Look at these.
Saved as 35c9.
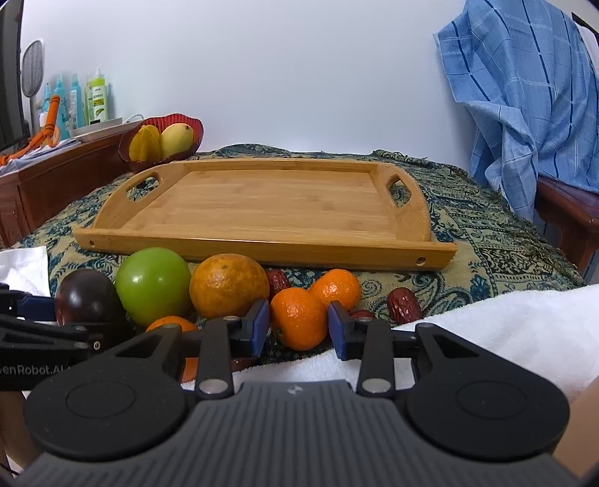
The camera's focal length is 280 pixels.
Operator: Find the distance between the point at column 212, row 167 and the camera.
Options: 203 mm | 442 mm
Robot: 442 mm
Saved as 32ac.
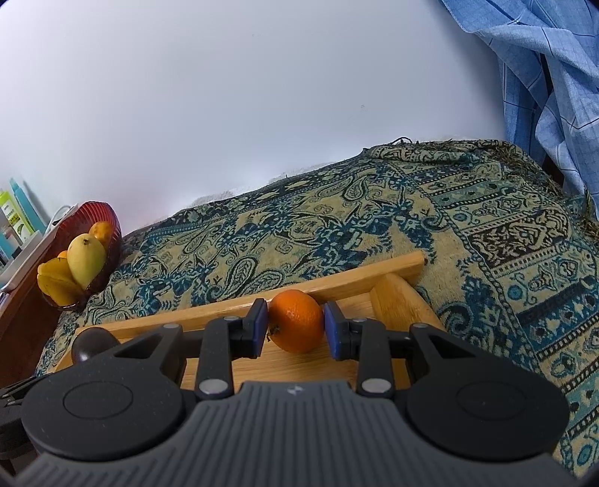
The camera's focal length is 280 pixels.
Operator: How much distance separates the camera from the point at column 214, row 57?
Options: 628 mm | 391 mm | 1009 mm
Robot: 391 mm
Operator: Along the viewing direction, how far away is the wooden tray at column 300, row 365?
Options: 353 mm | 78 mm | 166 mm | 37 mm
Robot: 166 mm
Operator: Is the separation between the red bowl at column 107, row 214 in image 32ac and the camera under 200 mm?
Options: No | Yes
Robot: No
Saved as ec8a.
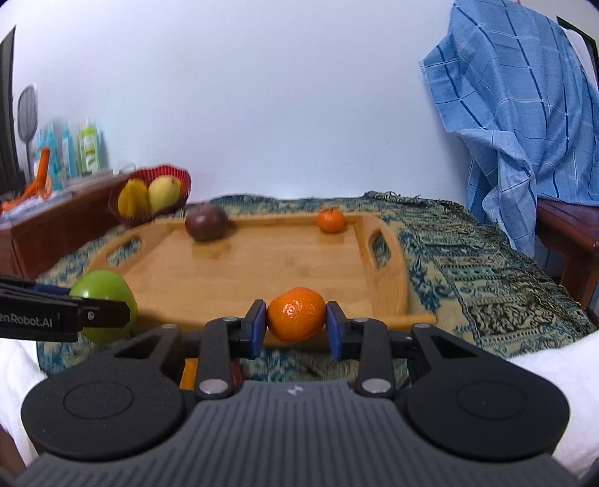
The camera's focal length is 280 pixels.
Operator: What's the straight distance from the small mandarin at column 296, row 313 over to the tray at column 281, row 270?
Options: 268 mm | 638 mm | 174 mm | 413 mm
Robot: 174 mm
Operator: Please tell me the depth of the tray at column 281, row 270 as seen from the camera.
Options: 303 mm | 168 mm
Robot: 303 mm
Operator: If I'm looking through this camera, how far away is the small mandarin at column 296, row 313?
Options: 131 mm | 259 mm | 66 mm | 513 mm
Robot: 131 mm
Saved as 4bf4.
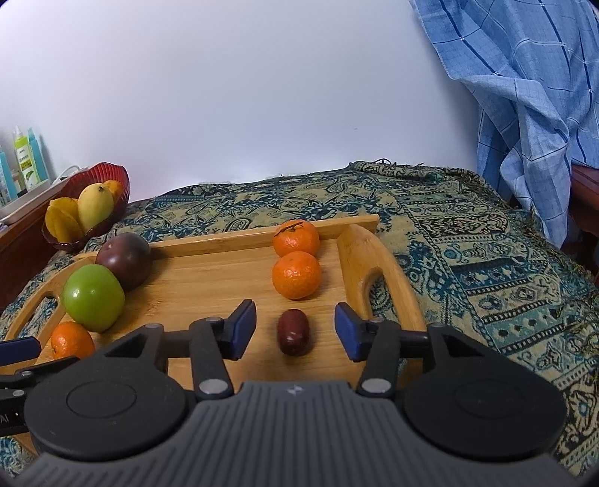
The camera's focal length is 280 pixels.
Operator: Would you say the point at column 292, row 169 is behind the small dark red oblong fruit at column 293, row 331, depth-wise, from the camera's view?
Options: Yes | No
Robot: Yes
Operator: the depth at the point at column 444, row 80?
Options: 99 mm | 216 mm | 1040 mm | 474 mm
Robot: 474 mm
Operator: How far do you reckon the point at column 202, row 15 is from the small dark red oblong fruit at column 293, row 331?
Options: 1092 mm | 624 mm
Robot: 624 mm
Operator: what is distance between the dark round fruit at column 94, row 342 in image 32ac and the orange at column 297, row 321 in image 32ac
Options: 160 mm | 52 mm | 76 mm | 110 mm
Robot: 160 mm
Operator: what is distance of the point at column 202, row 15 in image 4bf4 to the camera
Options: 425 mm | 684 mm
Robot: 425 mm
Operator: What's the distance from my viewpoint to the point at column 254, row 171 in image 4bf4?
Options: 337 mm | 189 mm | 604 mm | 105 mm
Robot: 604 mm
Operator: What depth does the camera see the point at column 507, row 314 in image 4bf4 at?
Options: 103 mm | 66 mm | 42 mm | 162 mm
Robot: 162 mm
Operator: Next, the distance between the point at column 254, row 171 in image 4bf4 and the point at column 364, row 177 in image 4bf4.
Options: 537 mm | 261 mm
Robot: 261 mm
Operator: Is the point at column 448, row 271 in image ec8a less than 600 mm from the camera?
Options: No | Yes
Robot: Yes
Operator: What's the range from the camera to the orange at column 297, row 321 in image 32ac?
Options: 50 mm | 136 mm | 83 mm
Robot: 136 mm
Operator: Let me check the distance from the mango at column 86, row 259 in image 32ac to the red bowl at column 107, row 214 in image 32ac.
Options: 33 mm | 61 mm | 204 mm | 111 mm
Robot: 111 mm
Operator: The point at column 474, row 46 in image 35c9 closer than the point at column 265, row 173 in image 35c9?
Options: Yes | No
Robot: No
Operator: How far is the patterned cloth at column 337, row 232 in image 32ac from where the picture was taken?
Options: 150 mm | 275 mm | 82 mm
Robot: 275 mm
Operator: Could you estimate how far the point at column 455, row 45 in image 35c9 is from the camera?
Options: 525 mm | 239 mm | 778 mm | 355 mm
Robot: 525 mm
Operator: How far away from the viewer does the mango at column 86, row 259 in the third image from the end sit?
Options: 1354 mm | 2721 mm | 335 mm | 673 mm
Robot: 335 mm
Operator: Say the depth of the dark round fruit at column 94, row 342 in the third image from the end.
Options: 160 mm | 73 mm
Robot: 160 mm
